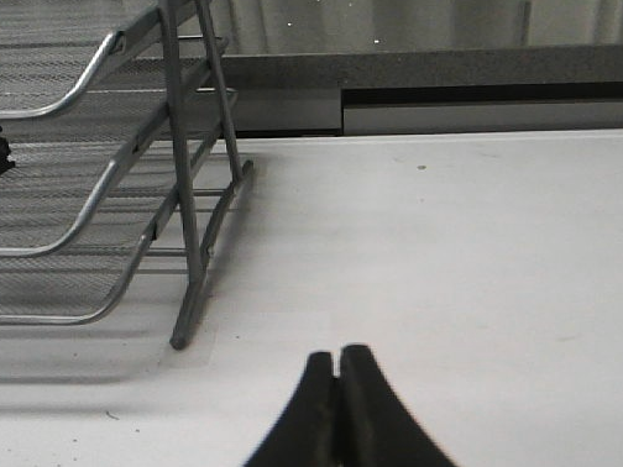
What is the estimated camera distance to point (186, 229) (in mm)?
421

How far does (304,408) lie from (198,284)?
349 mm

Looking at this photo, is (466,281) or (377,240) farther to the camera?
(377,240)

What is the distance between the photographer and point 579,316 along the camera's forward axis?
39.8 centimetres

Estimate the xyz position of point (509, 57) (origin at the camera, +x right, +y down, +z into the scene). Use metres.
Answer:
(0.208, -0.184, 0.632)

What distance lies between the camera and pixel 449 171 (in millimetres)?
602

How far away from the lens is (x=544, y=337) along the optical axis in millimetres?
382

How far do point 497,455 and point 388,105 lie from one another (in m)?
0.461

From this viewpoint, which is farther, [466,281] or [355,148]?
[355,148]

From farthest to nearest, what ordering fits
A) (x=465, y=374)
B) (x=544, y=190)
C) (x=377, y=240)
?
(x=544, y=190) > (x=377, y=240) > (x=465, y=374)

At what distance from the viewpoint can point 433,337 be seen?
389 mm

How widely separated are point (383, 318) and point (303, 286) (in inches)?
2.71

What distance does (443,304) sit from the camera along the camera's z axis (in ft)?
1.370

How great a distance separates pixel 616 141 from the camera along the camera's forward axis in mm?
641

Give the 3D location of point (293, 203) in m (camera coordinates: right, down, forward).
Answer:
(-0.016, -0.028, 0.560)

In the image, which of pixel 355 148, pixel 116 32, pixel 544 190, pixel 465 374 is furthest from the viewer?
pixel 355 148

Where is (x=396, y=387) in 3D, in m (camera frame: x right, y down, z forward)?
(0.049, 0.090, 0.354)

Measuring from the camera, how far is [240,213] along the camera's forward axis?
0.548m

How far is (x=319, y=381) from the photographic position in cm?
9.9

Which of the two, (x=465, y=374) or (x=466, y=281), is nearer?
(x=465, y=374)

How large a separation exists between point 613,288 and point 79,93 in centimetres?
36.3

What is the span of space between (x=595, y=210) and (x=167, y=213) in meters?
0.359

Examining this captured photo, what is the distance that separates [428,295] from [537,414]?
0.119 meters
